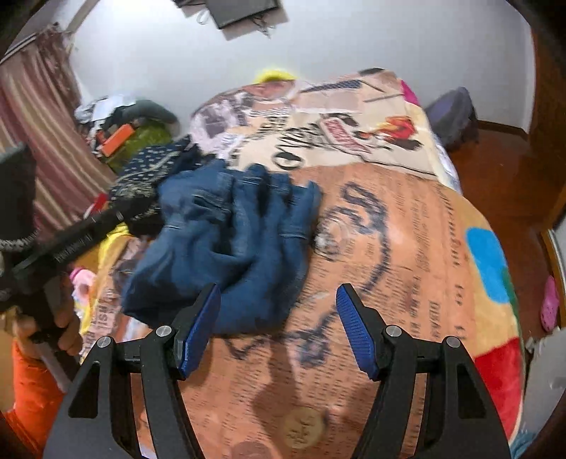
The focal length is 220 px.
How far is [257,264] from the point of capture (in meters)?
0.196

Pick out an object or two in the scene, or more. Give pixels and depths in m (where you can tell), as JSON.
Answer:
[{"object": "striped reddish curtain", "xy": [39, 105]}, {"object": "printed orange-and-cream blanket", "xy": [408, 226], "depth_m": 0.200}]

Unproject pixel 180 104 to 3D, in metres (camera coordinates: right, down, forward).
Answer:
(-0.752, -1.012, 1.374)

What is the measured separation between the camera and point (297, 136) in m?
0.427

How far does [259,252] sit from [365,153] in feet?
0.807

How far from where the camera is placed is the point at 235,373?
0.160 m

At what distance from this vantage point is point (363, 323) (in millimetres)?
78

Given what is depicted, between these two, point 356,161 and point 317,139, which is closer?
point 356,161

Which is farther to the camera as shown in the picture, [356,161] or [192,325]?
[356,161]

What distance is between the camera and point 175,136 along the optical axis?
1.635 m

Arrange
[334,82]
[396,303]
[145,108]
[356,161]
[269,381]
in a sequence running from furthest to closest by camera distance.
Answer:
[145,108], [334,82], [356,161], [396,303], [269,381]

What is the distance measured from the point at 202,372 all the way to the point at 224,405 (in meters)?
0.046

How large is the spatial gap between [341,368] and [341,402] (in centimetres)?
2.7

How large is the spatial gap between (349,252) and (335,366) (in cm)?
11.0

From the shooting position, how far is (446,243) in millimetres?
183

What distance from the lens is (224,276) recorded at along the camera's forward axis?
0.191m

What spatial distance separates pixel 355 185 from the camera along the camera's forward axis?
0.246 m

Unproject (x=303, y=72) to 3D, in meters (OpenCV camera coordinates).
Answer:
(0.174, -1.026, 1.104)
